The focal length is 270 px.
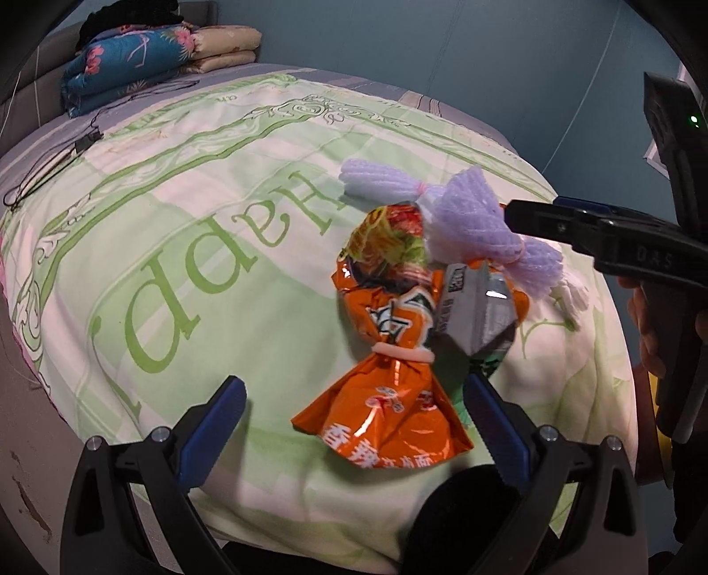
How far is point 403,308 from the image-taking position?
0.112 meters

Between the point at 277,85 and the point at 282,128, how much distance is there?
384 millimetres

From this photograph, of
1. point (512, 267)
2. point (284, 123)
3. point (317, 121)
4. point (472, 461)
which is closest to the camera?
point (472, 461)

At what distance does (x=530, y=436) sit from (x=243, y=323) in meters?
0.144

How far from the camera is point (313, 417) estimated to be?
0.375 feet

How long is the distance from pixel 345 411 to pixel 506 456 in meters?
0.059

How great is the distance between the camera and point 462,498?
0.100 meters

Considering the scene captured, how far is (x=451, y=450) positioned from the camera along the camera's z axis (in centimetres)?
11.4

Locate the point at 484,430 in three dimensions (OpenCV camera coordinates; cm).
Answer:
(5.0, 5.0, 8.7)

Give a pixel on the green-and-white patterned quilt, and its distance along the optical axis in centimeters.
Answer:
(176, 247), 15.9 centimeters

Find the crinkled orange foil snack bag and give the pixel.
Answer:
(391, 413)

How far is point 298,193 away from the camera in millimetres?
238

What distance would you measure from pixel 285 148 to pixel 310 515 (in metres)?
0.372

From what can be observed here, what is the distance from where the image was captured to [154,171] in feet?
0.713

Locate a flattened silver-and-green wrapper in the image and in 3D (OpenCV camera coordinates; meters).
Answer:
(479, 309), at (0.055, 0.004, 0.111)

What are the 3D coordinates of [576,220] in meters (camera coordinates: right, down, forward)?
(0.100, -0.036, 0.088)

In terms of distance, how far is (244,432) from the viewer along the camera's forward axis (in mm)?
111

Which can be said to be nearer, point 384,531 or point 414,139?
point 384,531

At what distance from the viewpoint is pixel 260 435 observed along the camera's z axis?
0.371 ft

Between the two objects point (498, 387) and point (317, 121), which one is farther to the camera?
point (317, 121)
